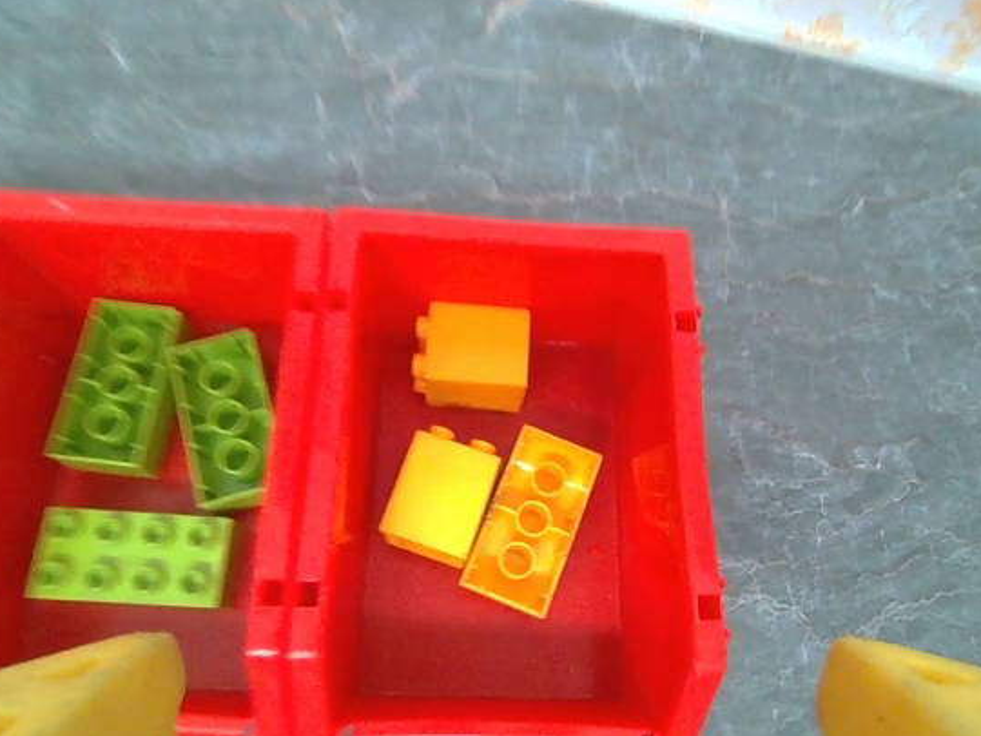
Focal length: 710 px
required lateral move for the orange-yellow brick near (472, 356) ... Left
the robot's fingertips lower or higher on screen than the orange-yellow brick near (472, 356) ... Lower
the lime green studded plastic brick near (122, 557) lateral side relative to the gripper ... Left
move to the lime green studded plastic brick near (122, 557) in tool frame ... 13.4 centimetres to the left / 8.3 centimetres down / 13.0 centimetres forward
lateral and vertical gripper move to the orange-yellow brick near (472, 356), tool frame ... 1.2 centimetres to the left / 2.7 centimetres down
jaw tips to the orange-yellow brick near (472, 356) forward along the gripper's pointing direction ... 17.8 centimetres
